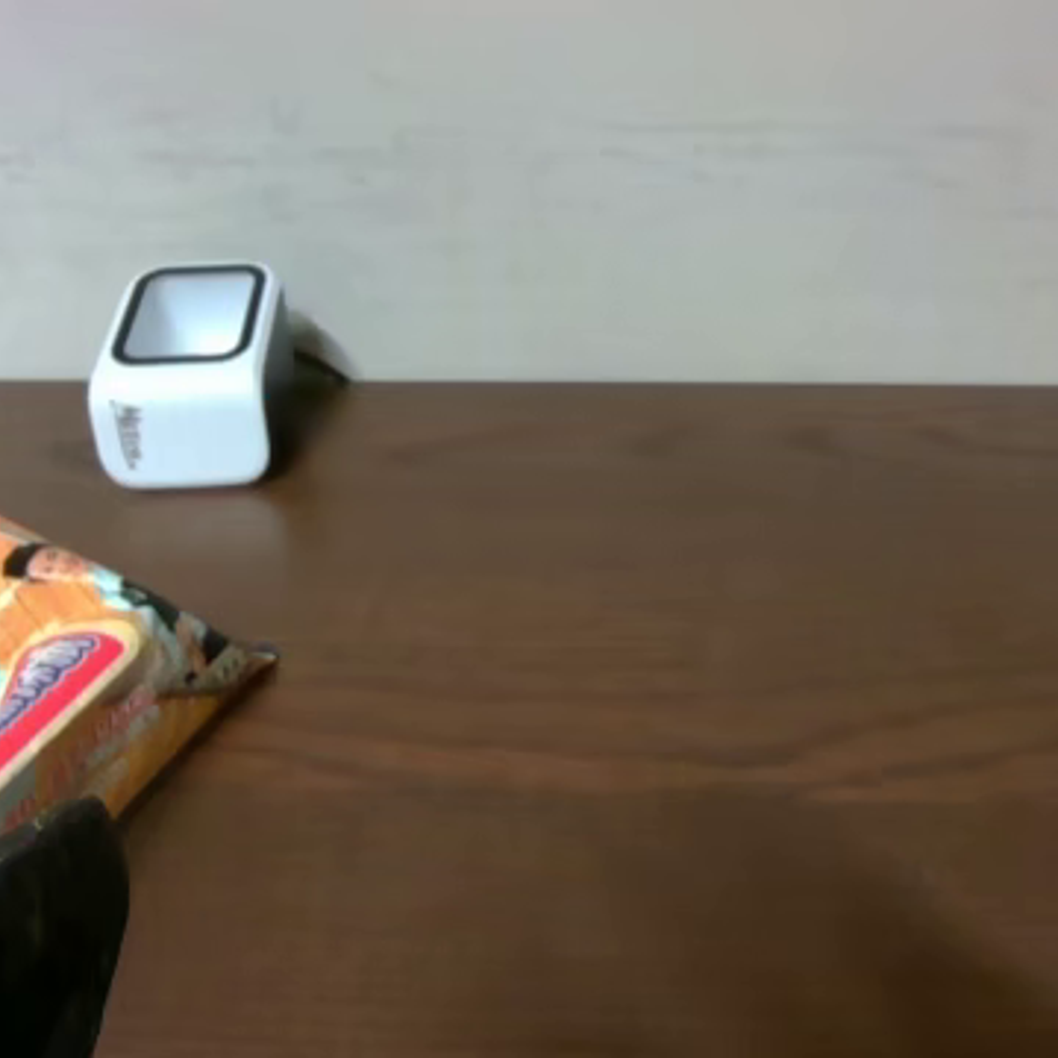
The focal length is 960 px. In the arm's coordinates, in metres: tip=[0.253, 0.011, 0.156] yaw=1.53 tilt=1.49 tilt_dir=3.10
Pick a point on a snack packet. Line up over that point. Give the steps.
Snack packet: at (54, 677)
Going straight down, the gripper lands: below the image
Error right in the image ≈ -0.166 m
Error up in the image ≈ 0.162 m
Image right, in the arm's axes = (cos(yaw), sin(yaw)) = (cos(1.53), sin(1.53)) = (0.041, 0.999)
Image up, in the arm's axes = (-sin(yaw), cos(yaw)) = (-0.999, 0.041)
Move = error right × image right + error up × image up = -0.166 × (0.041, 0.999) + 0.162 × (-0.999, 0.041) = (-0.169, -0.159) m
Target = tip + move = (0.253, 0.011) + (-0.169, -0.159) = (0.084, -0.148) m
Length of the move = √((-0.169)² + (-0.159)²) = 0.232 m
Lined up already (within 0.02 m)? 0.232 ≥ 0.02, so no
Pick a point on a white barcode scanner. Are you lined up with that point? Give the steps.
White barcode scanner: at (192, 377)
Going straight down, the gripper lands: below the image
Error right in the image ≈ -0.198 m
Error up in the image ≈ 0.374 m
Image right, in the arm's axes = (cos(yaw), sin(yaw)) = (cos(1.53), sin(1.53)) = (0.041, 0.999)
Image up, in the arm's axes = (-sin(yaw), cos(yaw)) = (-0.999, 0.041)
Move = error right × image right + error up × image up = -0.198 × (0.041, 0.999) + 0.374 × (-0.999, 0.041) = (-0.382, -0.182) m
Target = tip + move = (0.253, 0.011) + (-0.382, -0.182) = (-0.129, -0.171) m
Length of the move = √((-0.382)² + (-0.182)²) = 0.423 m
Lined up (within 0.02 m)? 0.423 ≥ 0.02, so no
